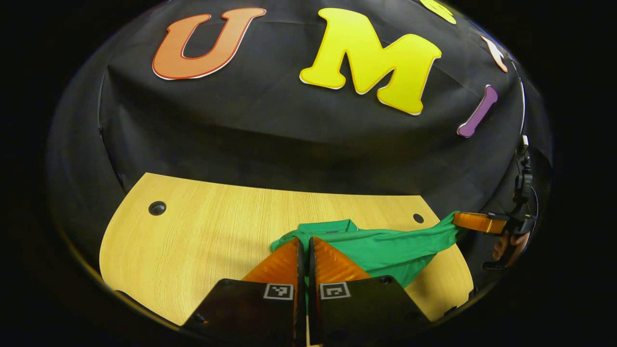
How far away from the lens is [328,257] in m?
0.11

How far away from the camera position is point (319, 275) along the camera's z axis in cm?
8.0

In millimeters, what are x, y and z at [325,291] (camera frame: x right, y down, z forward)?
(10, 72, 60)

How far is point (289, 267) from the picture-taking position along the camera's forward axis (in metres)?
0.09

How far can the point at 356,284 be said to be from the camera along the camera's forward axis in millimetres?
64

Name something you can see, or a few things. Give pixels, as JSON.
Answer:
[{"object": "wooden table", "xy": [202, 236]}, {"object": "green shirt", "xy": [385, 248]}]

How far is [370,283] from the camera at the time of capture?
0.203 feet

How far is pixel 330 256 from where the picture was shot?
0.348 feet

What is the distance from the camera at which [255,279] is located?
0.07 metres

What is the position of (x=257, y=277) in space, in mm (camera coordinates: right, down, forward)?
(-33, 78, 77)

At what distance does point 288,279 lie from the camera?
0.08 meters
